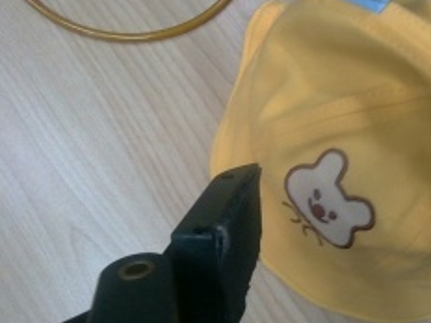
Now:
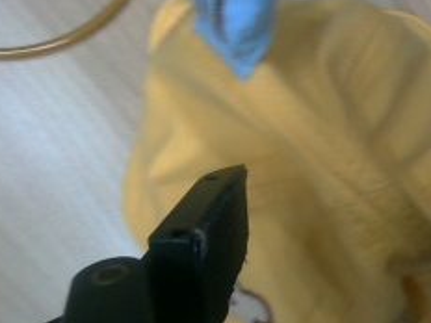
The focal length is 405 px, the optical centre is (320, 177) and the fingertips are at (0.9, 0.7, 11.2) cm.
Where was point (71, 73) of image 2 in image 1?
[175, 58]
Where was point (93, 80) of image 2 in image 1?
[192, 65]
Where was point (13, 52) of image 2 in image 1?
[130, 37]
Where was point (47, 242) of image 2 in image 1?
[137, 195]
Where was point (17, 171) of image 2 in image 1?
[119, 133]
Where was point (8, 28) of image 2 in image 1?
[128, 19]
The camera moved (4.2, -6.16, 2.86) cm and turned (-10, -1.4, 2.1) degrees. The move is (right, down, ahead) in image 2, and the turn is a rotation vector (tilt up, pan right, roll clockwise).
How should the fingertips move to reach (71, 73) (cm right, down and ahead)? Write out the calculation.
Match in image 1: (175, 58)
Lens distortion: small
Corrected for the turn = (175, 58) rotated by (10, 1.4, -2.1) degrees = (171, -17)
Parallax in x = 171 - 71 = 100 px
Pixels from centre = 171 - 320 = -149 px
Depth = (focal length · move right - pixels from centre · move ahead) / parallax = (405 · 4.2 - (-149) · 2.86) / 100 = (1701 - (-426.14)) / 100 = 2127.14 / 100 = 21.3 cm
Right of the camera ≈ -13.2 cm
Down from the camera ≈ -5.6 cm
From the fingertips = (right, down, depth) - fingertips = (-13.2, -5.6, 21.3) - (0.9, 0.7, 11.2) = (-14.1, -6.3, 10.1) cm
Would closing now pinch that exact spot? no
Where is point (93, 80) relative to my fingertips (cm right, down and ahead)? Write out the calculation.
Match in image 1: (192, 65)
Lens distortion: small
Corrected for the turn = (192, 65) rotated by (10, 1.4, -2.1) degrees = (189, -10)
Parallax in x = 189 - 93 = 96 px
Pixels from centre = 189 - 320 = -131 px
Depth = (focal length · move right - pixels from centre · move ahead) / parallax = (405 · 4.2 - (-131) · 2.86) / 96 = (1701 - (-374.66)) / 96 = 2075.66 / 96 = 21.6 cm
Right of the camera = (x - centre x) · depth / focal length = (93 - 320) · 21.6 / 405 = -12.1 cm
Down from the camera = (y - centre y) · depth / focal length = (80 - 177) · 21.6 / 405 = -5.2 cm
From the fingertips = (right, down, depth) - fingertips = (-12.1, -5.2, 21.6) - (0.9, 0.7, 11.2) = (-13.0, -5.9, 10.4) cm
Would closing now pinch that exact spot? no
